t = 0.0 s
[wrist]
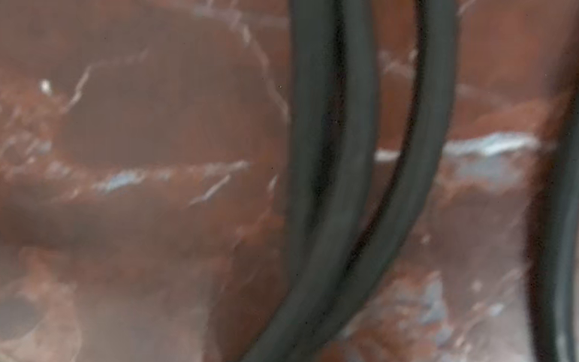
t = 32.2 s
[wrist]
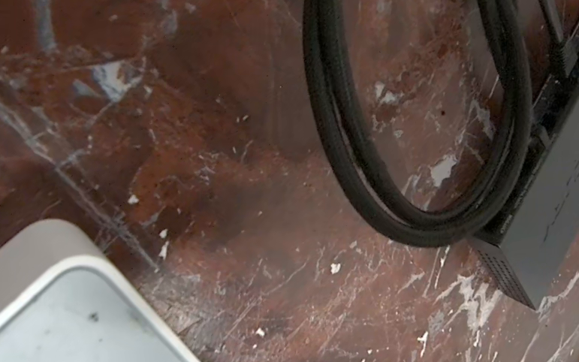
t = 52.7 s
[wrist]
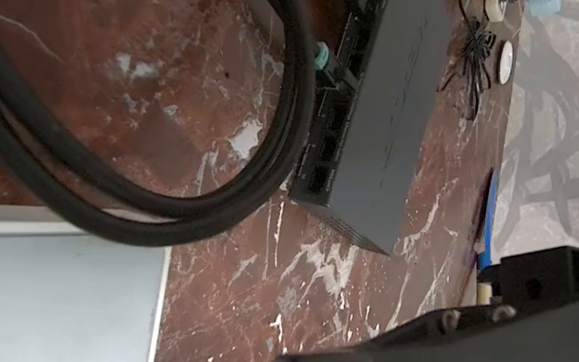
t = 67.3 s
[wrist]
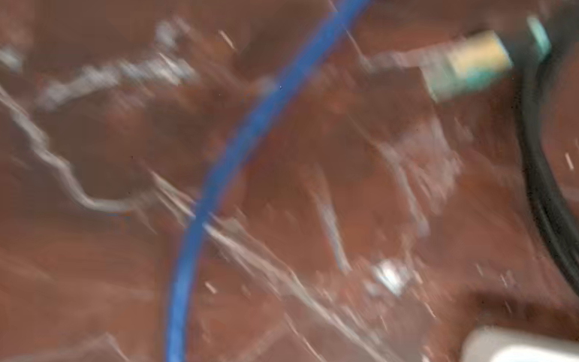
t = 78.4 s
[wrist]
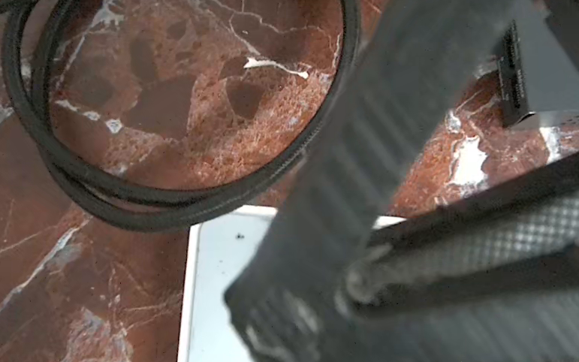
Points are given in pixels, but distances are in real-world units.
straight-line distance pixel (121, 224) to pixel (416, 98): 5.5 inches
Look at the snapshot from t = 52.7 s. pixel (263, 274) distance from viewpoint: 10.0 inches
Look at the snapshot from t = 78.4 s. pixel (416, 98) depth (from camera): 1.9 inches
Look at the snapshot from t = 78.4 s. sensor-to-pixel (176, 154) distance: 8.1 inches
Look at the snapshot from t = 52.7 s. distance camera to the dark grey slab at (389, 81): 11.1 inches
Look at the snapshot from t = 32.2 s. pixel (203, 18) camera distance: 5.7 inches
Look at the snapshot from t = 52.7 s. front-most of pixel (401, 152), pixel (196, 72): pixel (196, 72)
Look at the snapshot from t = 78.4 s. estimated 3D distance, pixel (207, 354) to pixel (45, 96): 4.3 inches
